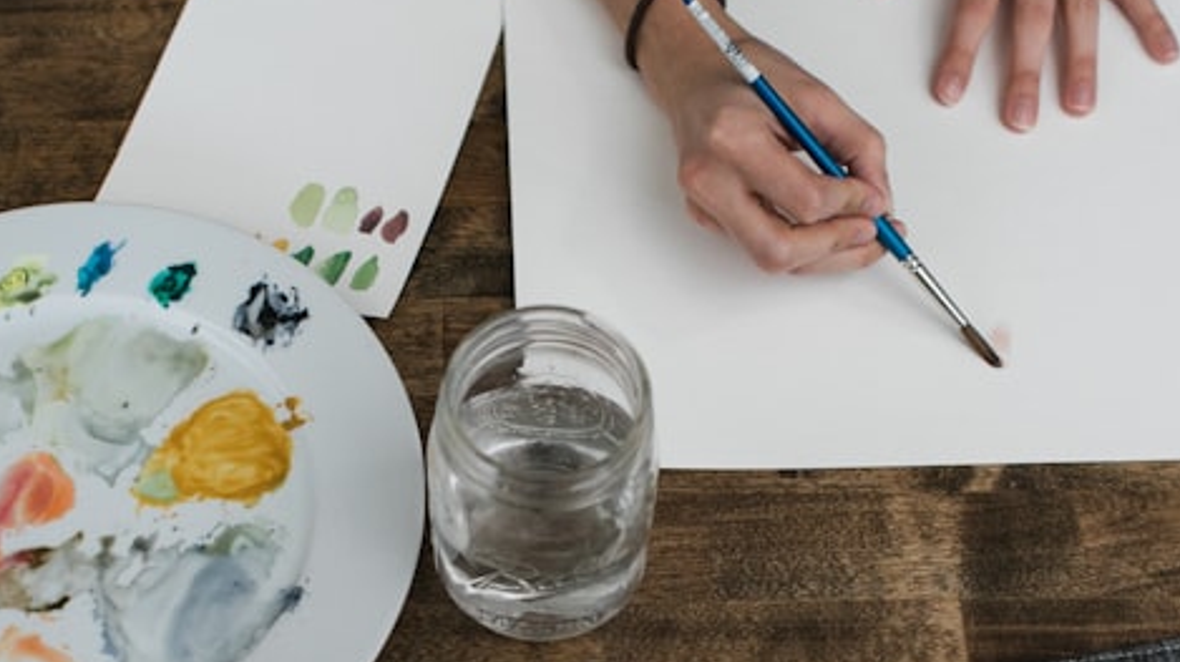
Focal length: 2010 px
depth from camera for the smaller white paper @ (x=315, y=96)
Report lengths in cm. Approx. 85.3cm
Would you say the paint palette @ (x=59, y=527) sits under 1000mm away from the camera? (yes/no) Yes
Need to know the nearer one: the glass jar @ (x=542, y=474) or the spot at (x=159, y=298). The glass jar @ (x=542, y=474)
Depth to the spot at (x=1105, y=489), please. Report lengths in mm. Approx. 769mm
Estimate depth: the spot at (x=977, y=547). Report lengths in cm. Approx. 75.7cm
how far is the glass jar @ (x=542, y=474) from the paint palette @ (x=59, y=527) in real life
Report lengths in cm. Approx. 19.0cm
